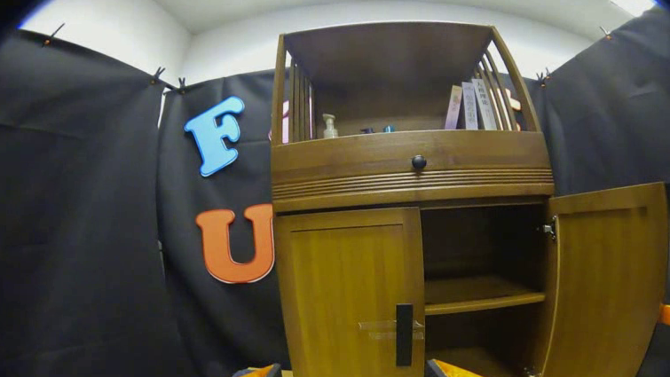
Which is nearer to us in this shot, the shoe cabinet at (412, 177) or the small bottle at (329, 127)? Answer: shoe cabinet
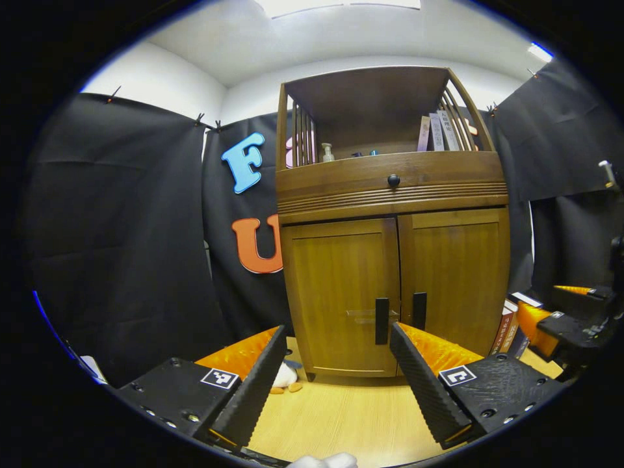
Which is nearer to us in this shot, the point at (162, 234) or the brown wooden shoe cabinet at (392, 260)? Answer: brown wooden shoe cabinet at (392, 260)
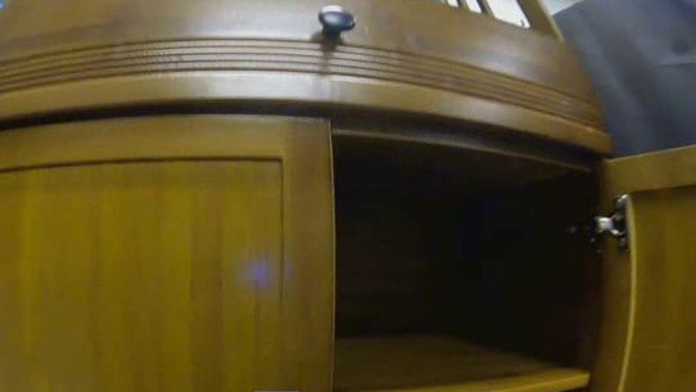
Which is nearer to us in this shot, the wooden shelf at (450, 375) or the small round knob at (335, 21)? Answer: small round knob
